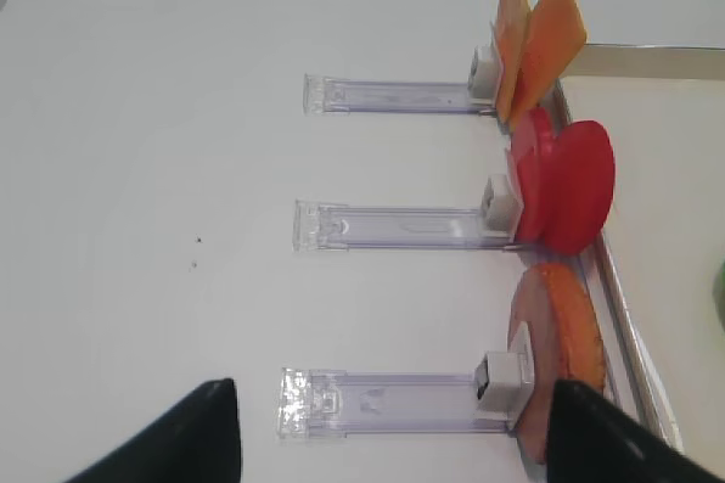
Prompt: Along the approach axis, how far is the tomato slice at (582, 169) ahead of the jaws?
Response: 241 mm

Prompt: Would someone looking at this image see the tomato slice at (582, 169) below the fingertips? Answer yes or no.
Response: No

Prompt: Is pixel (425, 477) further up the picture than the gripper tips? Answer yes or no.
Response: No

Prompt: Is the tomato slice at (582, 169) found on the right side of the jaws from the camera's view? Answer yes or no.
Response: Yes

